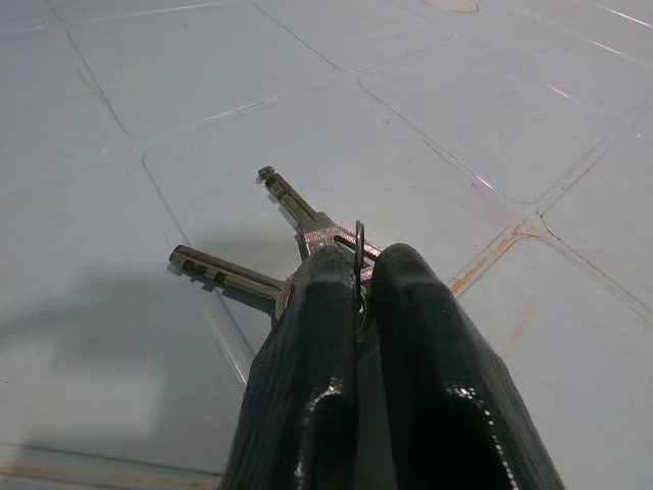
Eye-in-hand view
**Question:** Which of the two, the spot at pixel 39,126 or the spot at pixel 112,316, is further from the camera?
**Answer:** The spot at pixel 39,126

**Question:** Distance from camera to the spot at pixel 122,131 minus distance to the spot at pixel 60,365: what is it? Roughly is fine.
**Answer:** 6 centimetres

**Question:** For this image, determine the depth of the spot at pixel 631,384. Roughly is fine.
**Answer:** 11 centimetres

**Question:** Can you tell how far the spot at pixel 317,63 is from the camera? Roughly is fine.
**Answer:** 22 centimetres

